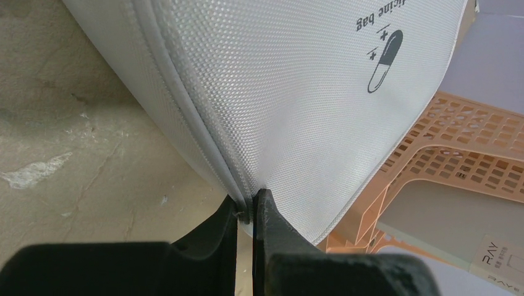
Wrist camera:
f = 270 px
Find the left/right offset of the pill logo @ column 393, row 43 relative to the tips of the gripper.
Options: left: 9.3 cm | right: 9.3 cm
right: 9.3 cm
How far forward, along the gripper's axis, is the pill logo @ column 393, row 43 from the tips of the jaws?
Options: 1.3 cm | 4.7 cm | 2.4 cm | 8.9 cm
8.9 cm
